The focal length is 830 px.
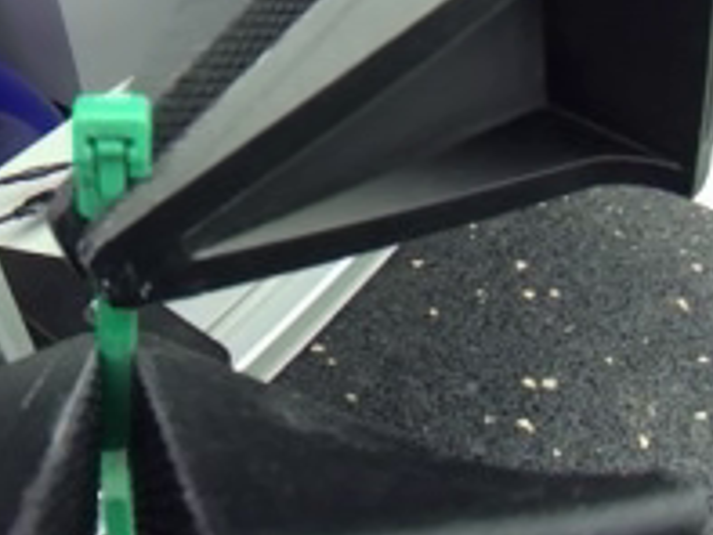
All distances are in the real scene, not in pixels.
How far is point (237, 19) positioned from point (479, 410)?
266 mm

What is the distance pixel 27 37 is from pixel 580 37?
5.237ft

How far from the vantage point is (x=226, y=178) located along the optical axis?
0.09 meters

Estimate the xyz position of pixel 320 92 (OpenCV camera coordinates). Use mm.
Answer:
(-3, -18, 83)

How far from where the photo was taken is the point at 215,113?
8.6cm

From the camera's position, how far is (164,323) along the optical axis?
12.61 inches

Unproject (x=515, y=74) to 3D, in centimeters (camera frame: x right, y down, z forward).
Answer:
(2.3, -2.6, 11.3)

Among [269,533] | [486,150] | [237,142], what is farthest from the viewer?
[486,150]

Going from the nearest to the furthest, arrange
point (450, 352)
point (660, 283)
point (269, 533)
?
point (269, 533)
point (450, 352)
point (660, 283)

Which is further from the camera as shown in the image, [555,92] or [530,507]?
[555,92]

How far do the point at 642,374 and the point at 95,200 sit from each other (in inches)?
11.88

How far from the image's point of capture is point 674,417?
32.7 cm

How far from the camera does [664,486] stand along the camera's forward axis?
0.05m

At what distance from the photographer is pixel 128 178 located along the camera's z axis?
87 mm

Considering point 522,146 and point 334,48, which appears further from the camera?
point 522,146

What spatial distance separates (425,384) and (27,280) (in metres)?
0.17

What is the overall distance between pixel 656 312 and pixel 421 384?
0.12 m

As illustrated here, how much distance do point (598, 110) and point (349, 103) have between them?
1.79 inches

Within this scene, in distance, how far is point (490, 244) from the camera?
0.40 m

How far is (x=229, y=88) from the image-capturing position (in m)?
0.09

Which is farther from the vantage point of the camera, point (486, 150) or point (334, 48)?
point (486, 150)

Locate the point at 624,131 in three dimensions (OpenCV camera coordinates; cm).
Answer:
(3.9, -1.8, 11.2)

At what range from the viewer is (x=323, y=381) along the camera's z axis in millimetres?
343
